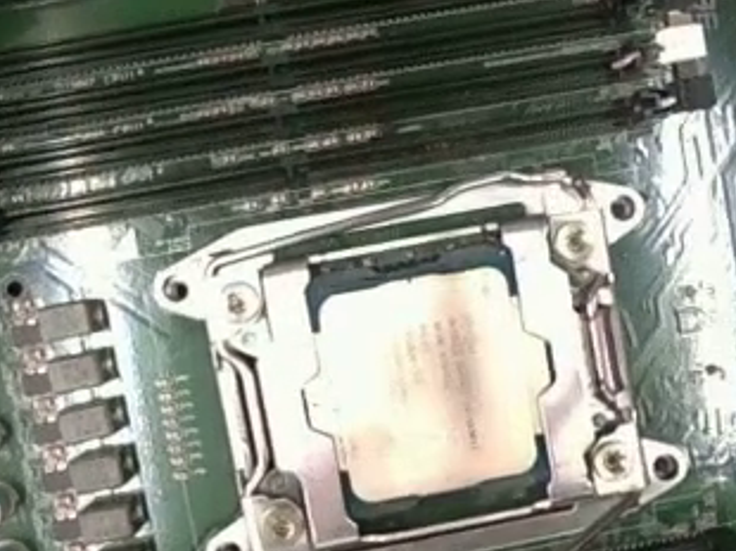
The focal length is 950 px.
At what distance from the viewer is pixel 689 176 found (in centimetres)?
19.9

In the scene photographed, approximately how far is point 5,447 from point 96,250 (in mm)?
45

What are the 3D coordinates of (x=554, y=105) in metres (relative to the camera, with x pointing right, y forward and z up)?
(0.039, 0.196, 0.035)

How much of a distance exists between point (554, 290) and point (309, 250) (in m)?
0.051

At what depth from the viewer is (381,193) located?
0.196m

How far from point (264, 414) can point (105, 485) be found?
35 millimetres

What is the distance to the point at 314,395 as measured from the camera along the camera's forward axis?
19.2cm

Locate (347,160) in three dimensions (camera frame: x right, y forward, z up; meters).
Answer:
(-0.004, 0.195, 0.023)

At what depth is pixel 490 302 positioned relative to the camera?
190mm

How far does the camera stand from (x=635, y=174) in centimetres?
19.9

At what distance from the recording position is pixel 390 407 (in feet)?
0.624

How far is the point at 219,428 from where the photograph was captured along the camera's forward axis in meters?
0.197

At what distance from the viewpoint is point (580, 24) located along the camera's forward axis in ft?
0.638

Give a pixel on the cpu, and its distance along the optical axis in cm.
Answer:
[426, 385], 19.0 cm

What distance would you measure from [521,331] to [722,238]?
1.95 inches
